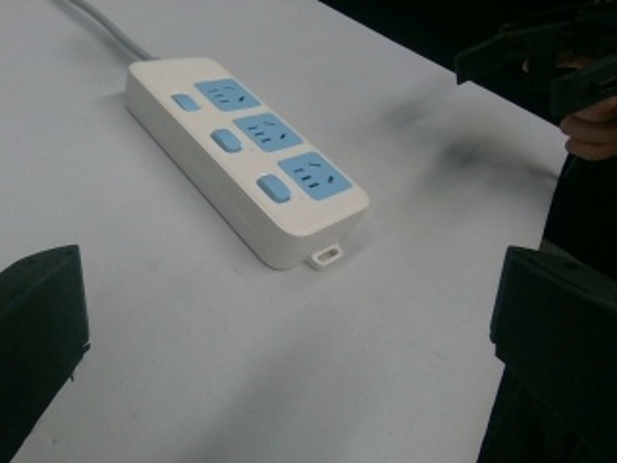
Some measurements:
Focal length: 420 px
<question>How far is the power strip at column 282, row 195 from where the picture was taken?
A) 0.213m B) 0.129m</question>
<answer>A) 0.213m</answer>
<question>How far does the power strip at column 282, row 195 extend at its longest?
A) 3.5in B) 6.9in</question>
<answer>B) 6.9in</answer>
